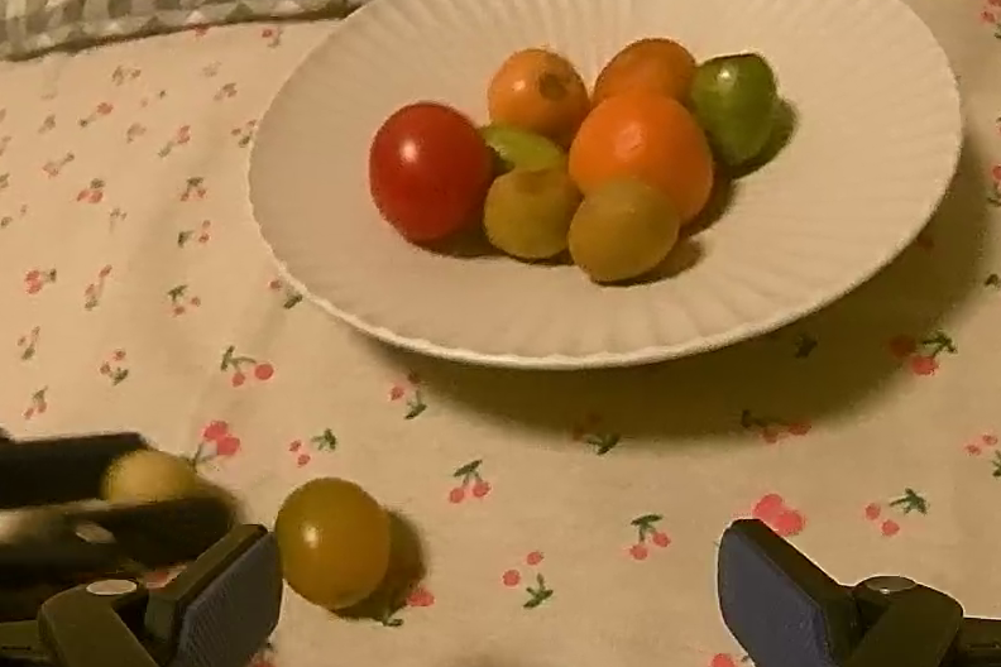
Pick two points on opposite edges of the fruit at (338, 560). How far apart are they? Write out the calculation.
Physical size: about 3.2 cm
Edge pixels: (320, 477), (349, 608)
Size in the image = sqrt((349 - 320)^2 + (608 - 477)^2) = 134 px
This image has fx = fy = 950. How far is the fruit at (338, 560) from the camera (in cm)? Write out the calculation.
Distance from the camera = focal length * physical size / size in the image = 950 * 3.2 / 134 = 22.7 cm
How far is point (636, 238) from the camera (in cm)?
23.6
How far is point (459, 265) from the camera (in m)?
0.263
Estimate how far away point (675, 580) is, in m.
0.207
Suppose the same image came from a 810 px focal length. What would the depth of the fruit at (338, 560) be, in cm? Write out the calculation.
Distance from the camera = focal length * physical size / size in the image = 810 * 3.2 / 134 = 19.3 cm
